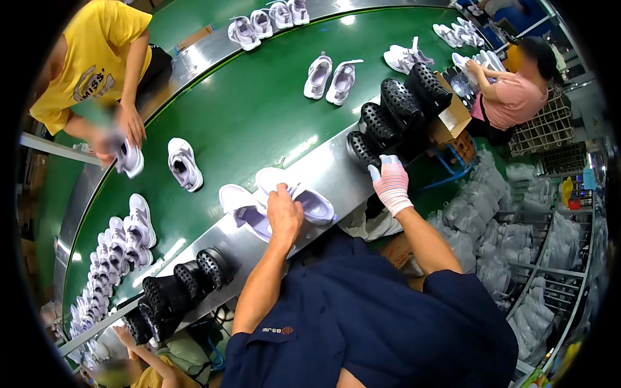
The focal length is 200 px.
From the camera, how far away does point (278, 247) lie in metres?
0.401

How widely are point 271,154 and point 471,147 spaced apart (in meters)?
1.128

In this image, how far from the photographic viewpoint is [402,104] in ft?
1.440

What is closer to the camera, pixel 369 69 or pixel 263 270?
pixel 263 270

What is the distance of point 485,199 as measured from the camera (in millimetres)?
1142

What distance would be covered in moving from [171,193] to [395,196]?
74.5 cm

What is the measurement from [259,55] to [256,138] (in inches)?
14.91

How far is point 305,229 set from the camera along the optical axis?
63.9 cm

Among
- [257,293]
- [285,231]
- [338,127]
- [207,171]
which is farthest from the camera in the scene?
[338,127]

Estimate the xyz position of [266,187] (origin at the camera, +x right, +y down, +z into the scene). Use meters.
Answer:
(-0.149, -0.026, 0.562)

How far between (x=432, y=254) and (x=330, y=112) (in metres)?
0.585

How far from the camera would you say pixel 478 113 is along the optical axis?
739 mm

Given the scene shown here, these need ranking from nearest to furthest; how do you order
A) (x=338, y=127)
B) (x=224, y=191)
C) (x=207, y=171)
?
1. (x=224, y=191)
2. (x=207, y=171)
3. (x=338, y=127)

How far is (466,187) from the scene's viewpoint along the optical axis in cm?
136.1

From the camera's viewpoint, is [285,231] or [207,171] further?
[207,171]

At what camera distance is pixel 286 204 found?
0.450 metres

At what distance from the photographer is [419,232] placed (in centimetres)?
39.4

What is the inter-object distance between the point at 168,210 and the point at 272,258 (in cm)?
52.5

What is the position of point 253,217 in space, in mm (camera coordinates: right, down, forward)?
(-177, 59, 524)

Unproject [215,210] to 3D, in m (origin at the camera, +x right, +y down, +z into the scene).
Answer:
(-0.348, 0.050, 0.610)

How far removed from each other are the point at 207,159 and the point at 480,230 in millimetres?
1853

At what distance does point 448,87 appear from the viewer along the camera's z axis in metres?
0.623

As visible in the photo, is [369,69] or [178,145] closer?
[178,145]
